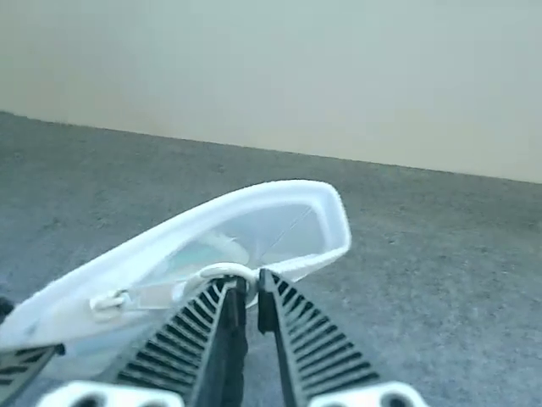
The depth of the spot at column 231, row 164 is 50.6 cm.
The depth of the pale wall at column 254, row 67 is 49.4 cm.
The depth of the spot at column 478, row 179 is 49.0 cm.
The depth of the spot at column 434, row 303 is 32.9 cm.
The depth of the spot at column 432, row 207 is 43.5 cm.
